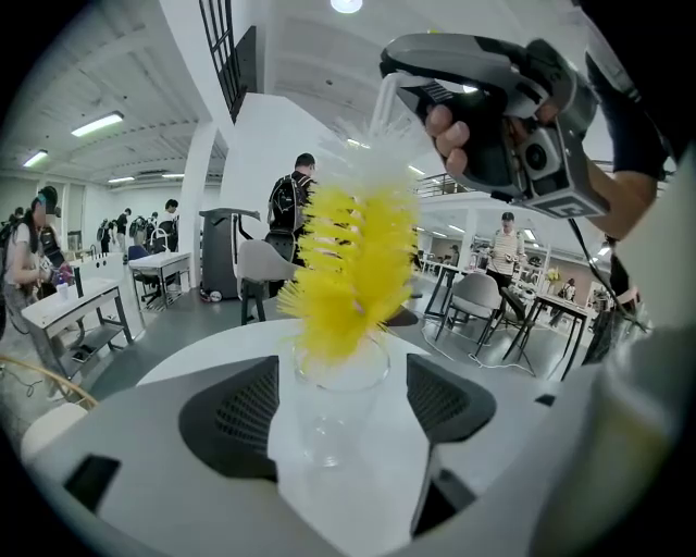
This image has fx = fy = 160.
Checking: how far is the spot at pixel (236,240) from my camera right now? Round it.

Estimated at 164 centimeters.

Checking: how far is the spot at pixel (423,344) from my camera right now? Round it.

Estimated at 151 centimeters.

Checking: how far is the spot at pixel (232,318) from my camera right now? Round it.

Estimated at 139 centimeters.

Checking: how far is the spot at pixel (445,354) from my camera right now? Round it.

Estimated at 136 centimeters.

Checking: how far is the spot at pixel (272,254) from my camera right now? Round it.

Estimated at 108 centimeters.

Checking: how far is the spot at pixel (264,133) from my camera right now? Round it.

Estimated at 228 centimeters.

